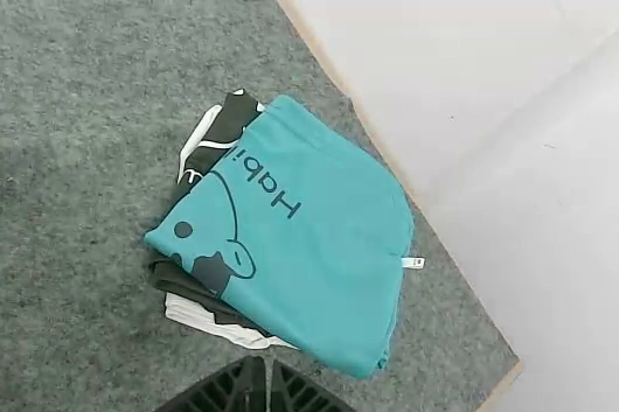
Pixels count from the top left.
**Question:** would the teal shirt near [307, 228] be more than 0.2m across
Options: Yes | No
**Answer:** No

